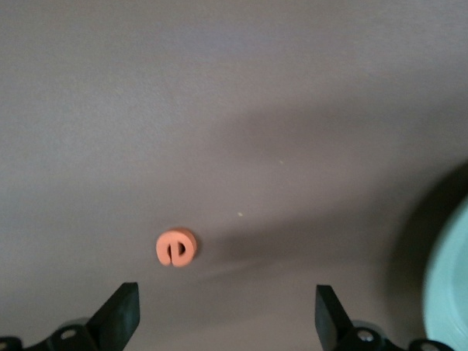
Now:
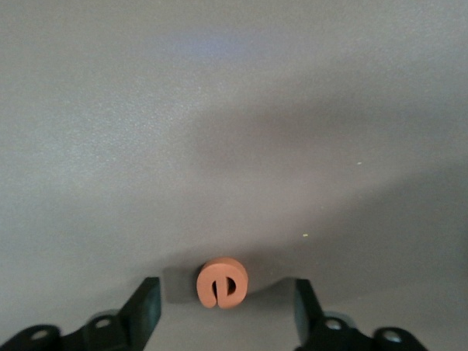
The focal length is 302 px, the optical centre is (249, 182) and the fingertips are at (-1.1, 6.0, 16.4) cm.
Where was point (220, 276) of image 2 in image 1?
[174, 242]
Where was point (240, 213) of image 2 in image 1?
[199, 196]
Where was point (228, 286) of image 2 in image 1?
[179, 249]
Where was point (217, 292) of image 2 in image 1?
[171, 253]
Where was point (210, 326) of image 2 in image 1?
[167, 280]
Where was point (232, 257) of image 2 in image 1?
[185, 227]
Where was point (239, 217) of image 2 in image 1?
[197, 199]
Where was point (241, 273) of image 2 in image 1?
[190, 240]
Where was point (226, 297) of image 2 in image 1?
[178, 257]
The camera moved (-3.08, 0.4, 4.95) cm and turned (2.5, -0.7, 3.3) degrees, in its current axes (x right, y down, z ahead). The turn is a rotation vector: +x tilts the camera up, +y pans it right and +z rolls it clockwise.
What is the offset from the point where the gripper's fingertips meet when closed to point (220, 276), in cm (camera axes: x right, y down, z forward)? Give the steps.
Match in image 1: (174, 242)
Lens distortion: small
Without the rotation = (174, 242) rotated by (-2.5, 0.7, -3.3) degrees = (181, 260)
Shift in x = 181 − 220 = -39 px
Pixels from centre = 181 − 249 = -68 px
Depth = (focal length × move right − pixels from centre × move ahead) / shift = (302 × (-3.08) − (-68) × 4.95) / (-39) = (-930.16 − (-336.6)) / (-39) = -593.56 / (-39) = 15.2 cm
Right of the camera = (x − centre x) × depth / focal length = (220 − 249) × 15.2 / 302 = -1.5 cm
Down from the camera = (y − centre y) × depth / focal length = (276 − 182) × 15.2 / 302 = 4.7 cm
Offset = (right, down, depth) − fingertips = (-1.5, 4.7, 15.2) − (-1.1, 6.0, 16.4) = (-0.4, -1.3, -1.2) cm
Between the fingers? maybe
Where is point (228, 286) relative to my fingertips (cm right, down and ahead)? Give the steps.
Match in image 1: (179, 249)
Lens distortion: small
Without the rotation = (179, 249) rotated by (-2.5, 0.7, -3.3) degrees = (187, 267)
Shift in x = 187 − 228 = -41 px
Pixels from centre = 187 − 249 = -62 px
Depth = (focal length × move right − pixels from centre × move ahead) / shift = (302 × (-3.08) − (-62) × 4.95) / (-41) = (-930.16 − (-306.9)) / (-41) = -623.26 / (-41) = 15.2 cm
Right of the camera = (x − centre x) × depth / focal length = (228 − 249) × 15.2 / 302 = -1.1 cm
Down from the camera = (y − centre y) × depth / focal length = (286 − 182) × 15.2 / 302 = 5.2 cm
Offset = (right, down, depth) − fingertips = (-1.1, 5.2, 15.2) − (-1.1, 6.0, 16.4) = (0.0, -0.8, -1.2) cm
Between the fingers? yes
